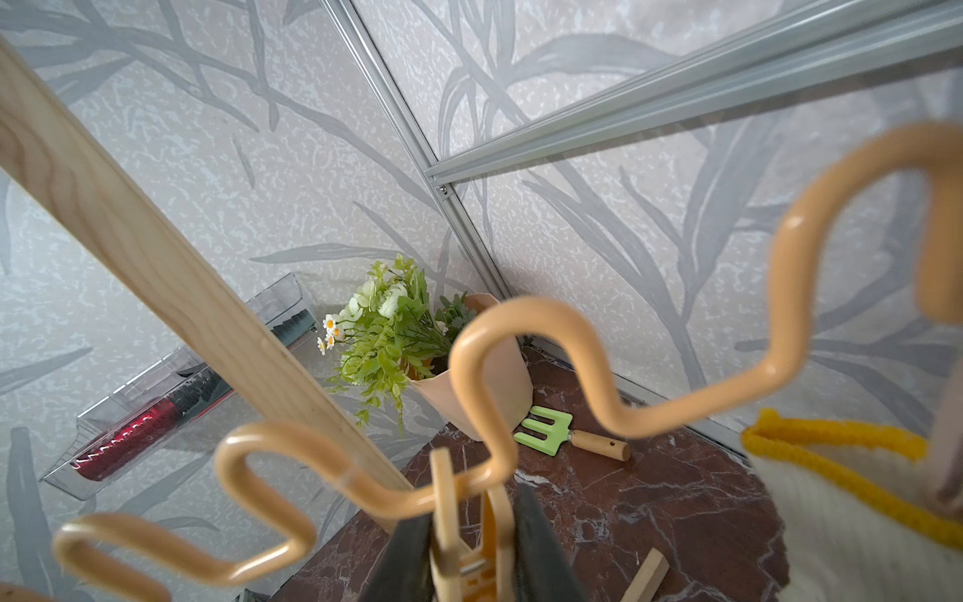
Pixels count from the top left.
Say whether the rack at (130,230) is less than 13 inches from the pincer tips. Format: JSON
Answer: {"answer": true}
Where along the depth axis is the pale orange clothes peg at (445,500), counting from the camera in inches? Format: JSON
Answer: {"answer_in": 3.0}
